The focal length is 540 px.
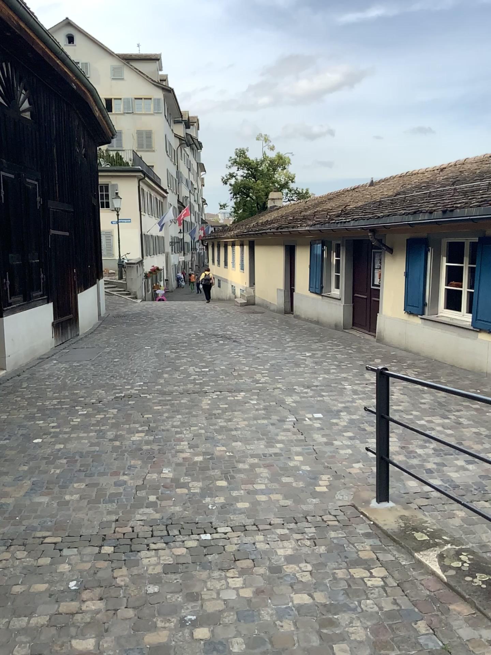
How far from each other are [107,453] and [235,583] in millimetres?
2258

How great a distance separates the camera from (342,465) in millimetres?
4699

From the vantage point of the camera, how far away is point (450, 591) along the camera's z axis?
2787 millimetres

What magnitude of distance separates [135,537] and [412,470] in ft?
7.85

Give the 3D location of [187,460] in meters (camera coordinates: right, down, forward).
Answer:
(-0.49, 1.20, 4.66)

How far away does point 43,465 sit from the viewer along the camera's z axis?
14.8 feet

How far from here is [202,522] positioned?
361 centimetres

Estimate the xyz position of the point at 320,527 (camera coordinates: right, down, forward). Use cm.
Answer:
(49, 135, 355)

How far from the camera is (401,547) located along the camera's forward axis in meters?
3.25

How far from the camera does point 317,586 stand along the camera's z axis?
2.84m

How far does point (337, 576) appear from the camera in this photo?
294 cm

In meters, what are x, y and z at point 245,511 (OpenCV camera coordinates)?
(0.01, 1.33, 3.77)

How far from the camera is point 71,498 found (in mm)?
3914

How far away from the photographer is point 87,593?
277cm
